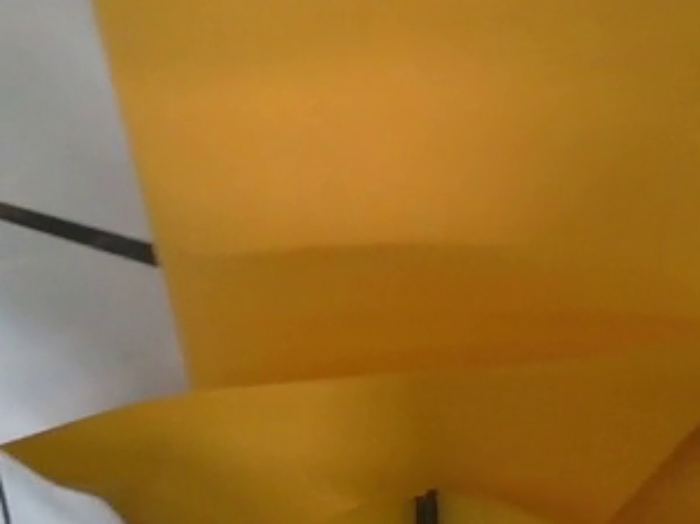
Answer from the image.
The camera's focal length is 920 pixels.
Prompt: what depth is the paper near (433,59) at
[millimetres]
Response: 91 mm.

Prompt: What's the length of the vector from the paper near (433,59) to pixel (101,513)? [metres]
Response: 0.134 m.

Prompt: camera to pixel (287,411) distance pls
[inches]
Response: 4.4 in.

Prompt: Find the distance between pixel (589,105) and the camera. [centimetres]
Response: 8.0 cm.

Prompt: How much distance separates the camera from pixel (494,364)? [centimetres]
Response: 9.5 cm.

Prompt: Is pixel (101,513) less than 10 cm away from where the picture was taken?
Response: No.

